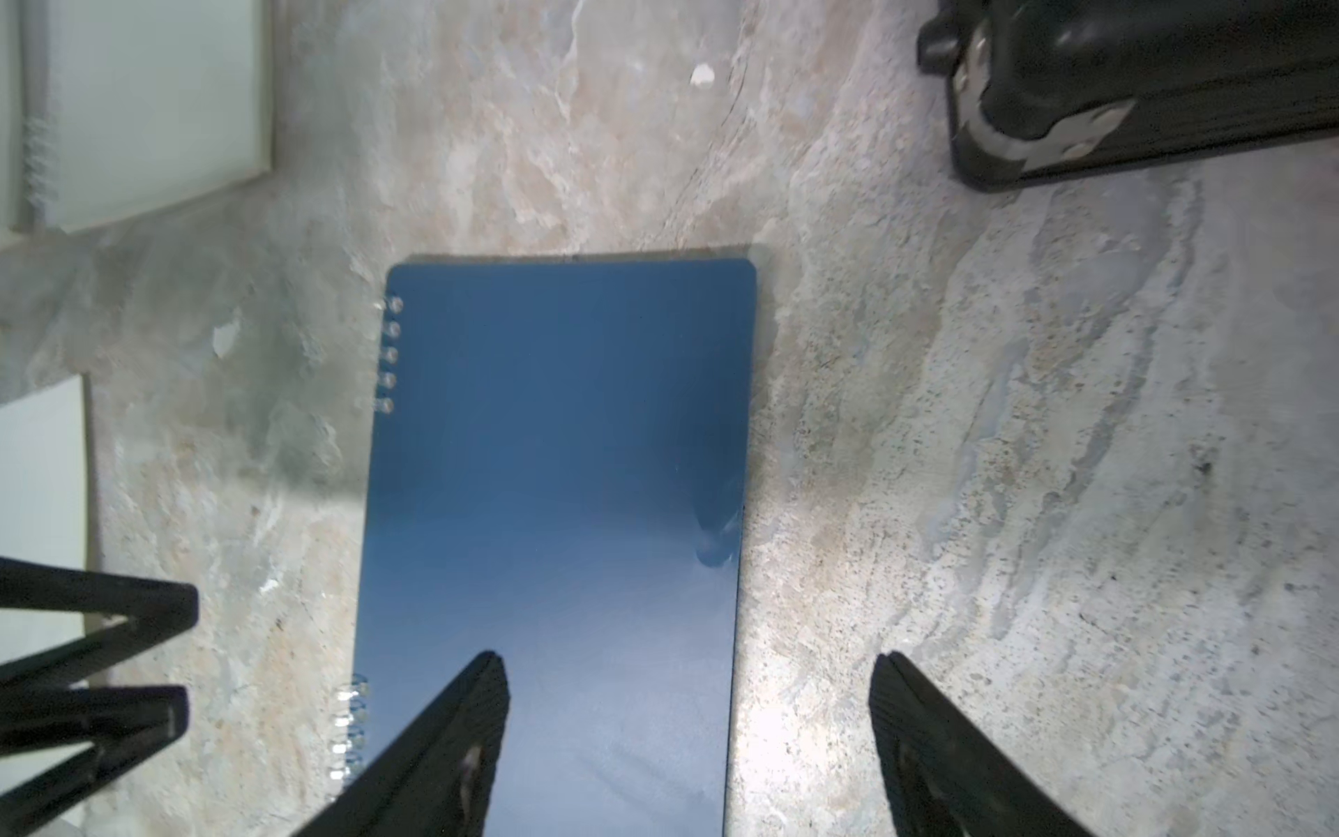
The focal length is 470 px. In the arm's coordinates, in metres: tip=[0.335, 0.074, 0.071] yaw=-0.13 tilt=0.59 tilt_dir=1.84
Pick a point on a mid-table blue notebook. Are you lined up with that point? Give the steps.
Mid-table blue notebook: at (555, 486)
Spot straight below the gripper: (732, 585)
Offset right in the image ≈ -0.069 m
Offset up in the image ≈ 0.030 m
Image right, in the arm's axes = (cos(yaw), sin(yaw)) = (cos(-0.13), sin(-0.13)) = (0.992, -0.130)
Image up, in the arm's axes = (-sin(yaw), cos(yaw)) = (0.130, 0.992)
Move = offset right × image right + offset up × image up = -0.069 × (0.992, -0.130) + 0.030 × (0.130, 0.992) = (-0.065, 0.039) m
Target = tip + move = (0.335, 0.074) + (-0.065, 0.039) = (0.270, 0.113) m
Length of the move = √((-0.065)² + 0.039²) = 0.076 m
Lined up (within 0.02 m)? 0.076 ≥ 0.02, so no
